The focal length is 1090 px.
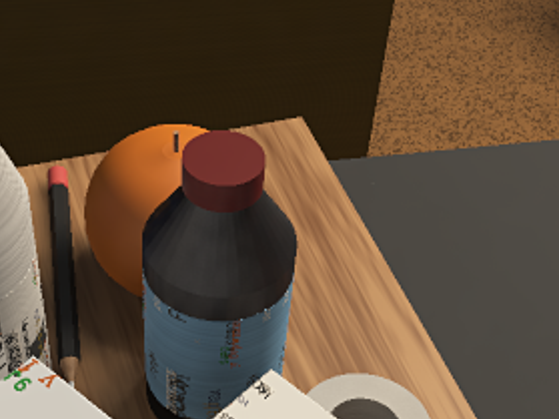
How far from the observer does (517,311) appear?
53.2cm

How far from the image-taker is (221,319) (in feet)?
1.331

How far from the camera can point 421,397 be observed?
0.488 m

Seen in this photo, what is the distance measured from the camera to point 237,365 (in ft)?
1.401
